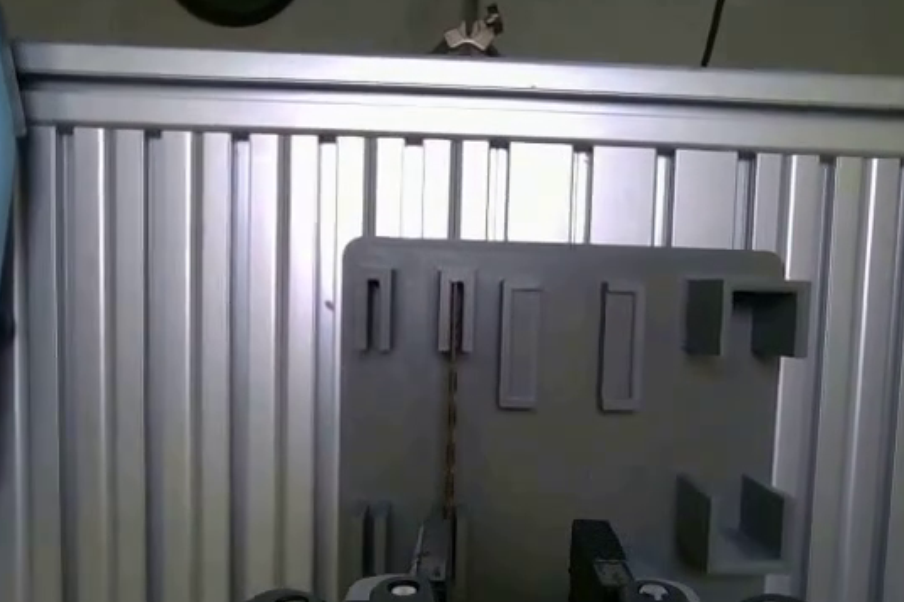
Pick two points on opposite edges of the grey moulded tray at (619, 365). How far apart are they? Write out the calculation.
Actual span ≈ 20.5 cm
Edge pixels: (341, 460), (769, 474)
Apparent span = √((769 − 341)² + (474 − 460)²) = 428 px
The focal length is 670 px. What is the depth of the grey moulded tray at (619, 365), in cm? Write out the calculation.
Distance = focal length × actual span / apparent span = 670 × 20.5 / 428 = 32.1 cm
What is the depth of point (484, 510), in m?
0.314
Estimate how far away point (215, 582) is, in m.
0.317
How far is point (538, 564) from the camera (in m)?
0.317
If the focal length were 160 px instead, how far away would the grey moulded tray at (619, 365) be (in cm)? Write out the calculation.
Distance = focal length × actual span / apparent span = 160 × 20.5 / 428 = 7.7 cm
